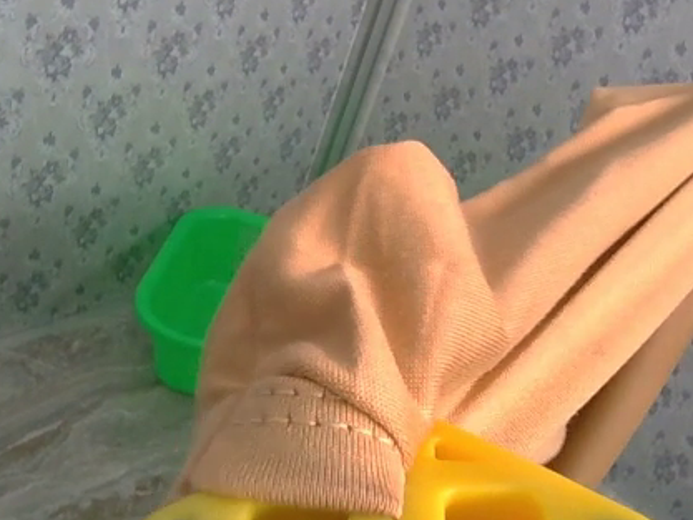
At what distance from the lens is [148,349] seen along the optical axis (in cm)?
72.2

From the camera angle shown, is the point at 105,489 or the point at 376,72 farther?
the point at 376,72

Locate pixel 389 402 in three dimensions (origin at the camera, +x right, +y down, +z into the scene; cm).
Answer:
(0.5, 1.6, 7.3)

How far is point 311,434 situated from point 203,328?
28.34 inches

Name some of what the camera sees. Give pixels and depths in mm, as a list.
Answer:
- green basket (186,296): 784 mm

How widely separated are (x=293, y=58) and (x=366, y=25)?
5.03 inches

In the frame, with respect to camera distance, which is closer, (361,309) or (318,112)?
(361,309)

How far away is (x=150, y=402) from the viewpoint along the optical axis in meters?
0.665

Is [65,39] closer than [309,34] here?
Yes

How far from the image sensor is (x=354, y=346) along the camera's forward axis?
7.4cm

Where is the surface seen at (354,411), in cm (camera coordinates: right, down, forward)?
(0.1, 1.6, 7.2)

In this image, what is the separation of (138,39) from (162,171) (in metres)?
0.166

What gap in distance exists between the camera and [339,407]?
0.237ft

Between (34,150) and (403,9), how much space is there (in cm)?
49.0

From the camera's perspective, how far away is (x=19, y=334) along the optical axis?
26.98 inches

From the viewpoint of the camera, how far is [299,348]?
0.252ft

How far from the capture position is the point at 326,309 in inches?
3.09

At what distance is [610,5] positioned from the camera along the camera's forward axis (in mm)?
689
